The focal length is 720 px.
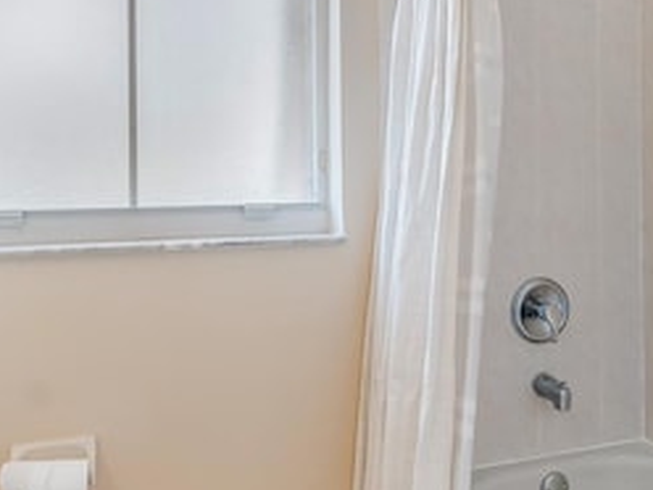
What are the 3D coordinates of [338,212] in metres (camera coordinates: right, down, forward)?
(0.04, -0.08, 1.72)

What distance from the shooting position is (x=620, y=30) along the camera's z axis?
6.00ft

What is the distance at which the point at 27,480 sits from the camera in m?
1.53

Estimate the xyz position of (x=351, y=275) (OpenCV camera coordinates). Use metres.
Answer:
(0.07, 0.07, 1.71)

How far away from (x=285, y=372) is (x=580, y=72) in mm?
1066

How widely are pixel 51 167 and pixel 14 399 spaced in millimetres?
469

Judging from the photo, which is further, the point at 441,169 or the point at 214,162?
the point at 214,162

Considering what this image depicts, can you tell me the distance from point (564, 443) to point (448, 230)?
34.0 inches

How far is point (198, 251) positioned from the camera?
5.38 feet

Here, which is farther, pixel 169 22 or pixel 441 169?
pixel 169 22

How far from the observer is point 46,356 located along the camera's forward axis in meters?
1.60

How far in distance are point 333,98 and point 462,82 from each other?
425mm

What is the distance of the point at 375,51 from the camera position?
65.9 inches

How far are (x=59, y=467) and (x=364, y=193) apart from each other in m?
0.81

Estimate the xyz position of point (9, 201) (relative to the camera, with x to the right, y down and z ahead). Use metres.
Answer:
(-0.64, -0.10, 1.64)

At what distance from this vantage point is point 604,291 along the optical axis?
189 centimetres

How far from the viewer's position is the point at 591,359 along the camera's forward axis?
6.24ft

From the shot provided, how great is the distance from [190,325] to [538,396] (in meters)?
0.89

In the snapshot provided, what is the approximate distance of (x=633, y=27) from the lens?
184cm

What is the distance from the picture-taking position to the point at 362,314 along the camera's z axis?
67.8 inches

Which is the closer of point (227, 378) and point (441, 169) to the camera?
point (441, 169)
